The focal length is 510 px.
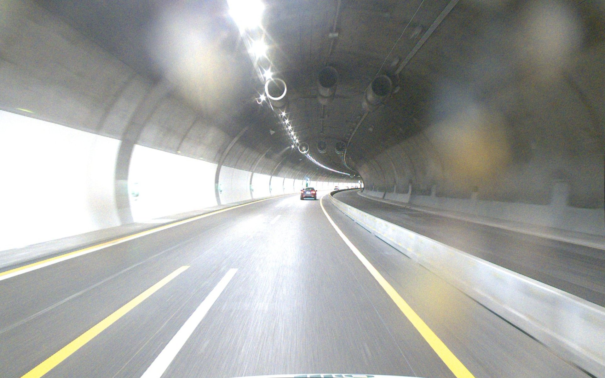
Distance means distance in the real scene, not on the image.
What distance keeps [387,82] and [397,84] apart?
1.18m

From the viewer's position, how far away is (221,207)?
3402 centimetres

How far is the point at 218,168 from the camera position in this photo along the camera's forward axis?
129ft

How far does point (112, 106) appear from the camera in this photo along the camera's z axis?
653 inches

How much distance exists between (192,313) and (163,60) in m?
13.2

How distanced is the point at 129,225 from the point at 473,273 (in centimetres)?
1414

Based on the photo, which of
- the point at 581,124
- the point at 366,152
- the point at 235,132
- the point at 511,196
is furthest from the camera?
the point at 366,152

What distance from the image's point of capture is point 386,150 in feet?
181

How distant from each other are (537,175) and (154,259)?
56.6 ft

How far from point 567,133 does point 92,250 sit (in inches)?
647

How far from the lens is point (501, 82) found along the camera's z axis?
2072 centimetres

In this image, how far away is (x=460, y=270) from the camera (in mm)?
7989

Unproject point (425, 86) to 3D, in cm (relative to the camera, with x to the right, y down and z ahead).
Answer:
(642, -514, 2760)

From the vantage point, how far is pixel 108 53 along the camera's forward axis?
14167mm

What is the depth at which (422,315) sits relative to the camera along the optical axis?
612cm

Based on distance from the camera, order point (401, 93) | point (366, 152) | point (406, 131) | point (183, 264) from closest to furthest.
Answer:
point (183, 264), point (401, 93), point (406, 131), point (366, 152)

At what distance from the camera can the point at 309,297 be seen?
6.93 m

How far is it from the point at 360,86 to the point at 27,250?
2605 cm

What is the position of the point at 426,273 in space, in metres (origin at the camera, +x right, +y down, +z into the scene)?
(2.11, 1.49, 9.04)

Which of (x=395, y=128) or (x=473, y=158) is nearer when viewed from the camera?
(x=473, y=158)

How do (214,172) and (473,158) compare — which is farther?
(214,172)

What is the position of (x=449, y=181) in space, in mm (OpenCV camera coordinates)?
(9806, -311, 35144)

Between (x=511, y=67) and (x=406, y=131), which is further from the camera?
(x=406, y=131)
